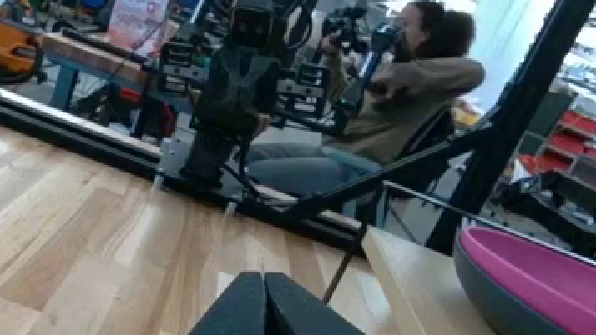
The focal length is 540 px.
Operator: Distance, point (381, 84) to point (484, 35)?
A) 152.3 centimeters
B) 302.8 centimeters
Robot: B
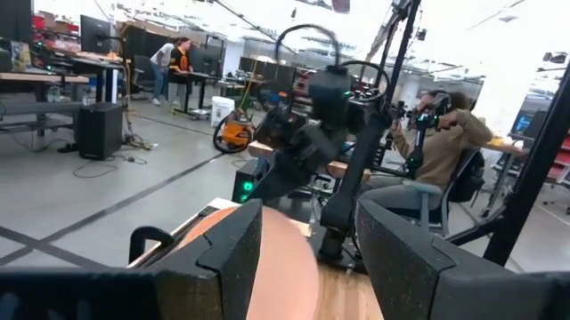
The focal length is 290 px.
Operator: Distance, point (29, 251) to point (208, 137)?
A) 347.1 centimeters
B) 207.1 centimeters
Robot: A
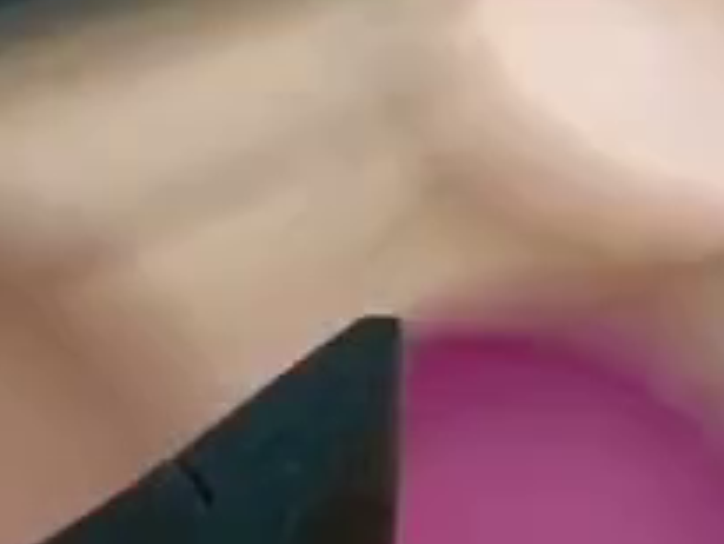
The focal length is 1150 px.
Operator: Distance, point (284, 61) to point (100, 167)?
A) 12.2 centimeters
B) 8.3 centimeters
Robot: B
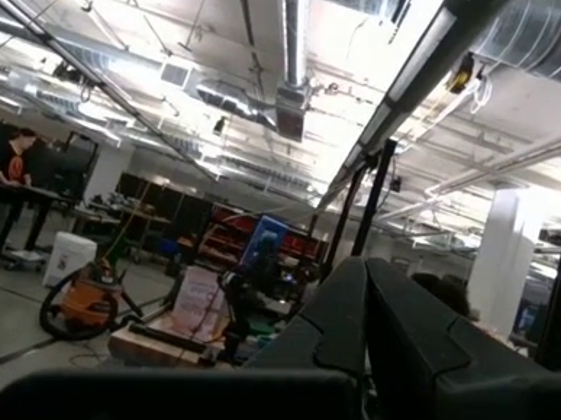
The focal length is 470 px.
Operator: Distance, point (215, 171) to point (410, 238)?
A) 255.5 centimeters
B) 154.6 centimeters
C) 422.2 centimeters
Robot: A
